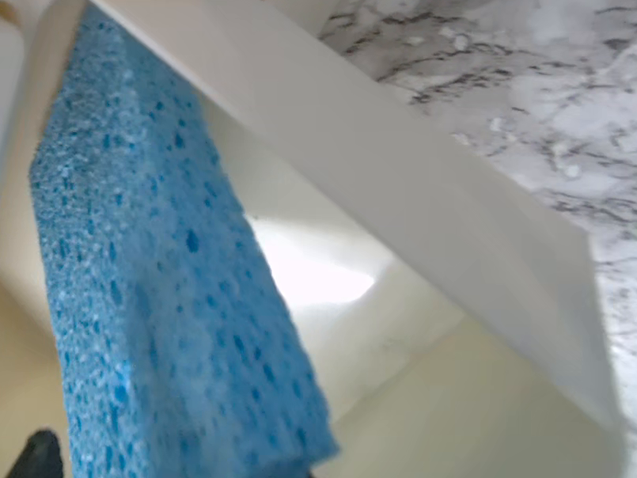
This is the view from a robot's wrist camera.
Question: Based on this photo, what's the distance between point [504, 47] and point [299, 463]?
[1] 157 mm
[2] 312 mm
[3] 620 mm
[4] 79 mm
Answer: 1

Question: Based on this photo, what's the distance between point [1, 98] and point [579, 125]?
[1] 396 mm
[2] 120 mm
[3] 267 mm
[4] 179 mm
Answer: 4

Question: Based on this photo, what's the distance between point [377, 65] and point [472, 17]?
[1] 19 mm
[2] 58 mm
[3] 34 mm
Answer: 3

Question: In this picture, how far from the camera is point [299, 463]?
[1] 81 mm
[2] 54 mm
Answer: 1

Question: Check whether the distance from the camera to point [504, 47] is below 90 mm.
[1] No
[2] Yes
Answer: 1

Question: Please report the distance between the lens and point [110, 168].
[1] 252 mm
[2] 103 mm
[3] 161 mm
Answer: 2

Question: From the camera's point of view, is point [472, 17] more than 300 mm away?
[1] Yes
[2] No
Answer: 2

